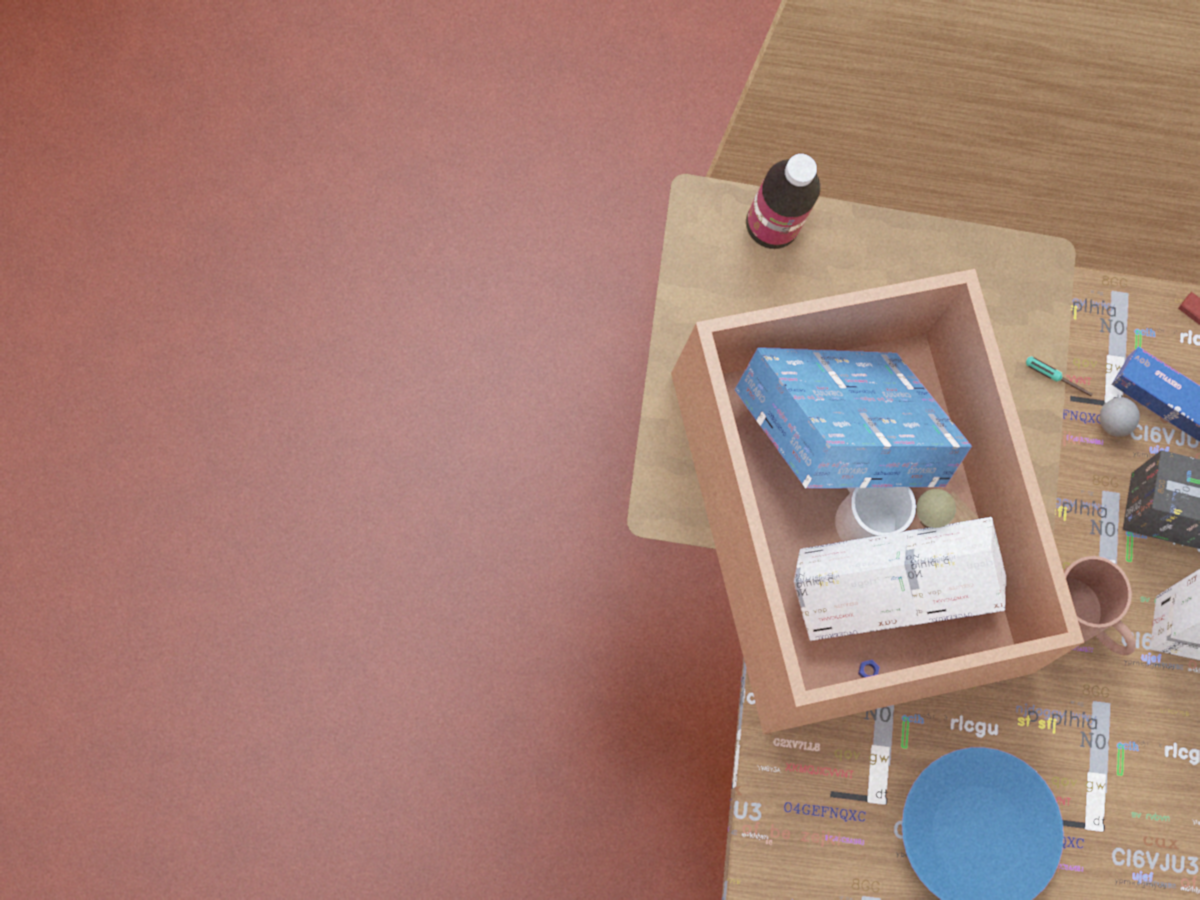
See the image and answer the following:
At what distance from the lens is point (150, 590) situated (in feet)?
10.861

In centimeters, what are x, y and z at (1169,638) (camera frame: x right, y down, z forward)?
(59.5, 19.7, 249.1)

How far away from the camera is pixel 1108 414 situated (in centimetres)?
257.8

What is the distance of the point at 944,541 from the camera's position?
2.396 m

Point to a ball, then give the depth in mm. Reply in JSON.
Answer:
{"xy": [1119, 416], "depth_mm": 2572}

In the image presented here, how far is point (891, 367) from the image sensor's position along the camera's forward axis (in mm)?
2523

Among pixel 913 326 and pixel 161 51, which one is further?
pixel 161 51

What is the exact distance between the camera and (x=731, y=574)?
246.9 centimetres

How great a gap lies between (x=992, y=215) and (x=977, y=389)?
90.0 centimetres

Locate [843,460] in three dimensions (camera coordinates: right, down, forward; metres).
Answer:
(0.243, 0.010, 2.375)

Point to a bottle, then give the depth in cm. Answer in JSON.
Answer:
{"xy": [783, 202], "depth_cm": 250.6}

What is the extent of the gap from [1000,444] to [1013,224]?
3.188 feet

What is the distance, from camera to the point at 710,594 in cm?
340.7

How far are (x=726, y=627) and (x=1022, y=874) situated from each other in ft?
3.264

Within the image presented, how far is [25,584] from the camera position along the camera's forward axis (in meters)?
3.292

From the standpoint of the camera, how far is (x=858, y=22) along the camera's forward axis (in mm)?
2819

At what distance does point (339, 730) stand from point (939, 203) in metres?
1.106

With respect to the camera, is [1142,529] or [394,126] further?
[394,126]
